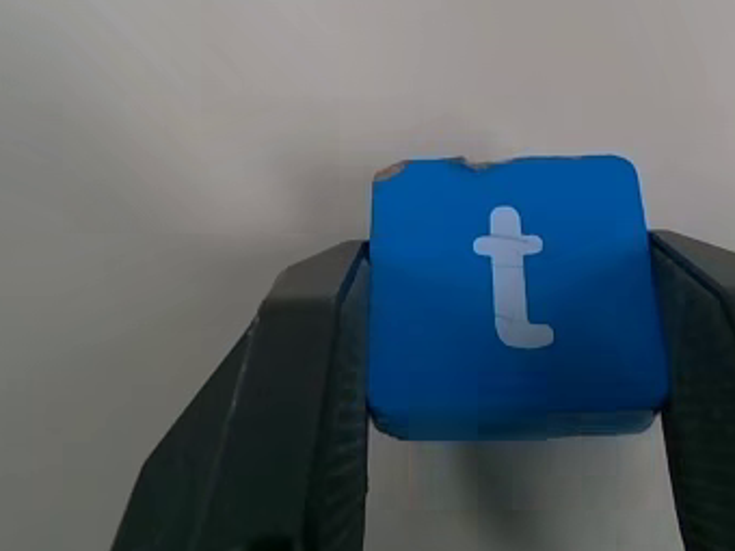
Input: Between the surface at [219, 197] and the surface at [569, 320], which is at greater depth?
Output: The surface at [219, 197].
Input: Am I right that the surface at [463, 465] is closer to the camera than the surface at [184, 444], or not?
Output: Nope.
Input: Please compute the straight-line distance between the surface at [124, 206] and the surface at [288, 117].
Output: 2.6 centimeters.
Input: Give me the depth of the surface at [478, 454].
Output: 10.7 centimeters.
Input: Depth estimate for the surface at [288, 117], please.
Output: 12.7 centimeters.
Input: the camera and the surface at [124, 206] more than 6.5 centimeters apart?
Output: Yep.
